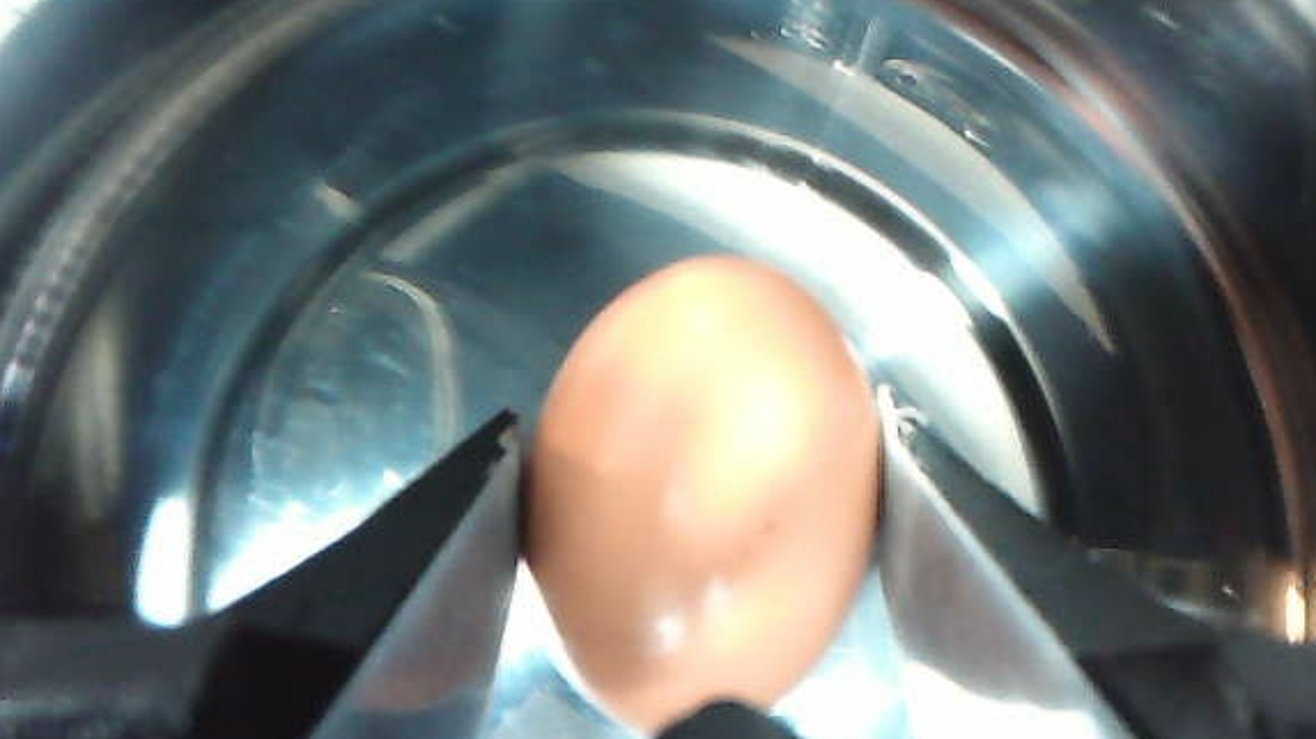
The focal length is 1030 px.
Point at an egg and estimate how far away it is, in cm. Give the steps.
Position in the image: (703, 464)
Opposite edges: (529, 493), (878, 493)
Span in the image = 878 − 529 = 349 px
True span ≈ 4.1 cm
Distance from the camera = focal length × true span / span in the image = 1030 × 4.1 / 349 = 12.1 cm
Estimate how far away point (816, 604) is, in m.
0.116
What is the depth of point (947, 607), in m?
0.113
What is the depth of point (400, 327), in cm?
18.7
